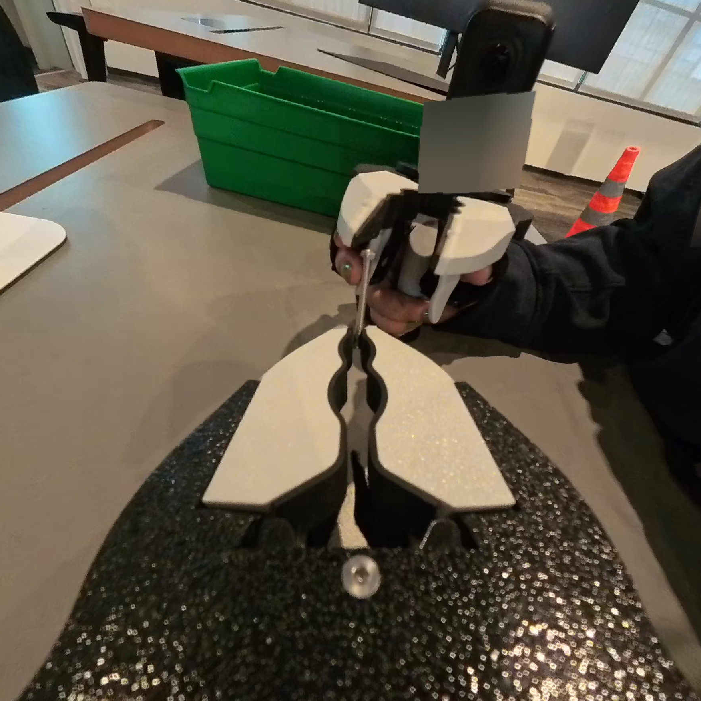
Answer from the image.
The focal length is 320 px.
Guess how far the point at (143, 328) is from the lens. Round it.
About 22 cm

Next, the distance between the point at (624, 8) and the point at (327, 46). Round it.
About 227 cm

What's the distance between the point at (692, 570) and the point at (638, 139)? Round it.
About 470 cm

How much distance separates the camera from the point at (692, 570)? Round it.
About 17 cm

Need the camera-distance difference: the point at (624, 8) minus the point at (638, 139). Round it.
About -133 cm

